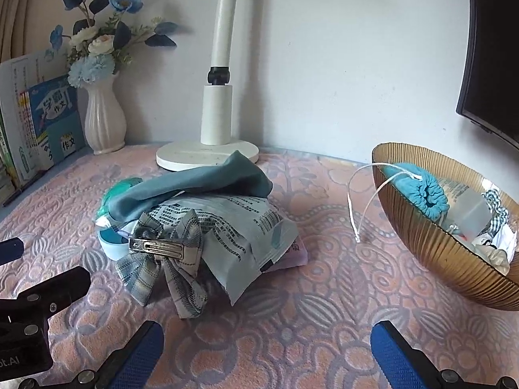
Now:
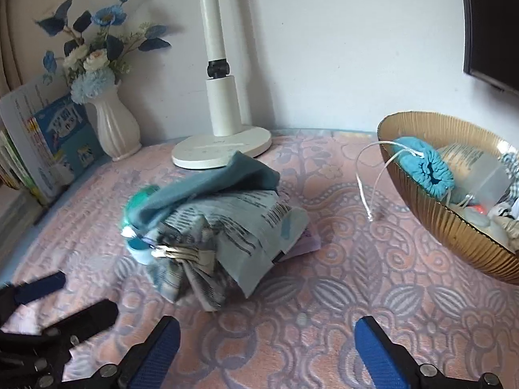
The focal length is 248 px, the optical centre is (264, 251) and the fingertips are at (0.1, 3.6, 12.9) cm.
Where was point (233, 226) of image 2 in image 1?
[224, 226]
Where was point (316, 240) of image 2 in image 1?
[303, 255]
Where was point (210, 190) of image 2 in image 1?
[201, 187]
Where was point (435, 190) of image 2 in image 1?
[430, 212]
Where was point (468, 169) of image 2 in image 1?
[454, 201]
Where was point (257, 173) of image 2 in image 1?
[252, 177]
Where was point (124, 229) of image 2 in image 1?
[99, 219]
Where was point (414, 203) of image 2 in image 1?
[407, 224]
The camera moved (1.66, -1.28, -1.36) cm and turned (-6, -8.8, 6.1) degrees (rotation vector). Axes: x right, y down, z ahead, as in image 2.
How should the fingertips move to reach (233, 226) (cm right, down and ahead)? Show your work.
Match in image 1: (224, 226)
Lens distortion: small
Without the rotation = (224, 226) rotated by (6, 8.8, -6.1) degrees = (258, 202)
Shift in x = 258 - 233 = 25 px
Pixels from centre = 258 - 264 = -6 px
Depth = (focal length · move right - pixels from centre · move ahead) / shift = (248 · 1.66 - (-6) · (-1.36)) / 25 = (411.68 - 8.16) / 25 = 403.52 / 25 = 16.1 cm
Right of the camera = (x - centre x) · depth / focal length = (233 - 264) · 16.1 / 248 = -2.0 cm
Down from the camera = (y - centre y) · depth / focal length = (226 - 251) · 16.1 / 248 = -1.6 cm
Offset = (right, down, depth) - fingertips = (-2.0, -1.6, 16.1) - (0.1, 3.6, 12.9) = (-2.1, -5.2, 3.2) cm
If I closed now, would that point be between the fingertips? no
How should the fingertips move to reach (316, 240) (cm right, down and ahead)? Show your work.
Match in image 1: (303, 255)
Lens distortion: small
Without the rotation = (303, 255) rotated by (6, 8.8, -6.1) degrees = (342, 222)
Shift in x = 342 - 316 = 26 px
Pixels from centre = 342 - 264 = 78 px
Depth = (focal length · move right - pixels from centre · move ahead) / shift = (248 · 1.66 - 78 · (-1.36)) / 26 = (411.68 - (-106.08)) / 26 = 517.76 / 26 = 19.9 cm
Right of the camera = (x - centre x) · depth / focal length = (316 - 264) · 19.9 / 248 = 4.2 cm
Down from the camera = (y - centre y) · depth / focal length = (240 - 251) · 19.9 / 248 = -0.9 cm
Offset = (right, down, depth) - fingertips = (4.2, -0.9, 19.9) - (0.1, 3.6, 12.9) = (4.1, -4.5, 7.0) cm
If I closed now, would that point be between the fingertips? no
